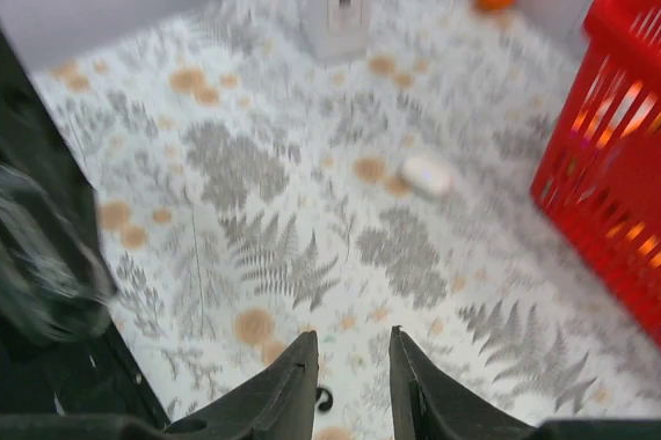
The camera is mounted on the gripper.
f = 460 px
Let me know the depth of the fern-print cloth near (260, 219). [cm] Format: JSON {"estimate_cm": 52.5}
what's the side-to-side gap from the fingers to the fern-print cloth
[cm] Format: JSON Count right as positive. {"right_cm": -11.2}
